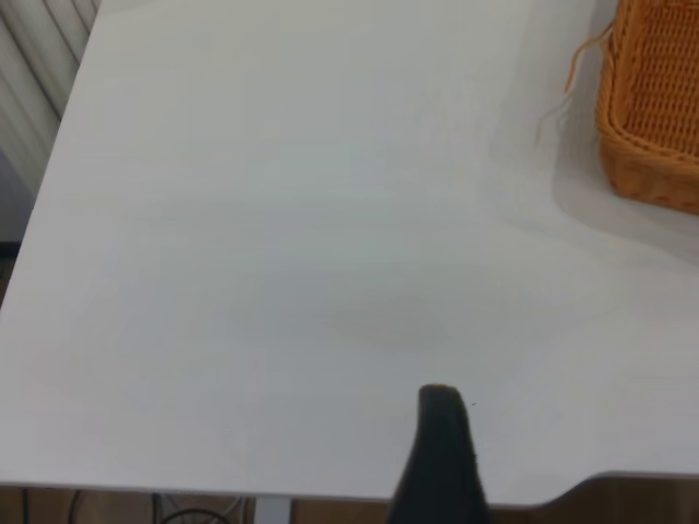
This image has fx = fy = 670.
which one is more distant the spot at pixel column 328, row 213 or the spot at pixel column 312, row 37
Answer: The spot at pixel column 312, row 37
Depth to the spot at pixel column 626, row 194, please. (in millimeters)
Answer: 513 millimetres
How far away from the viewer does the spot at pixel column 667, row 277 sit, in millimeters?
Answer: 479 millimetres
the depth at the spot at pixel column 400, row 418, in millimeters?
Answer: 435 millimetres
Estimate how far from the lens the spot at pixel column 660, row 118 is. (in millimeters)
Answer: 558 millimetres
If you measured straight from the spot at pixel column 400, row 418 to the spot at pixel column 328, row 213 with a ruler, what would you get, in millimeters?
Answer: 176 millimetres
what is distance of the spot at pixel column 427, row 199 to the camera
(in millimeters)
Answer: 529 millimetres
